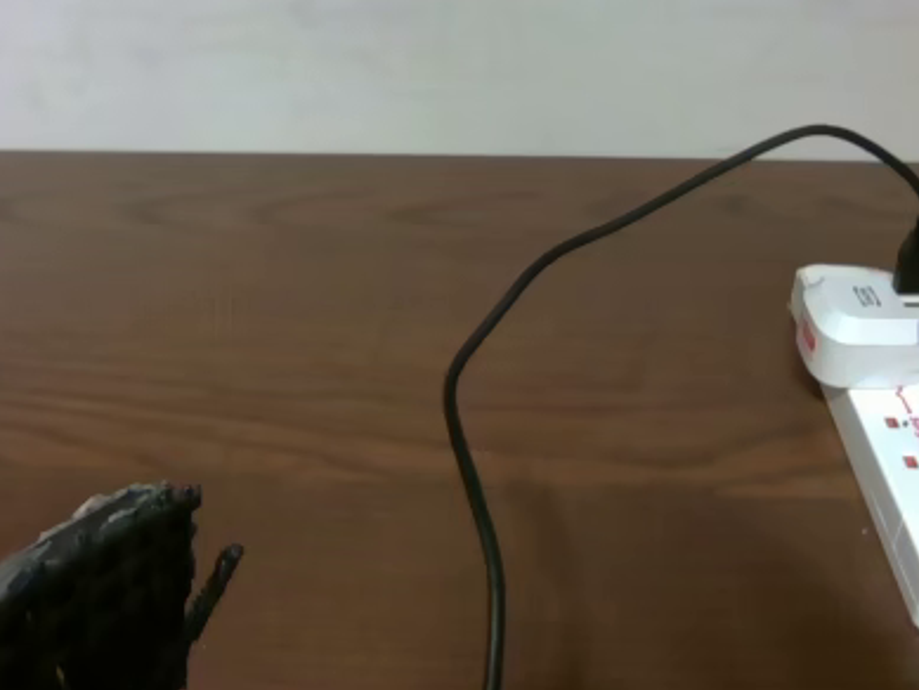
- the white adapter near [884, 341] lateral side vs the fingertips: Right
- the white adapter near [884, 341] along-axis offset from the jaw tips: 20.8 centimetres
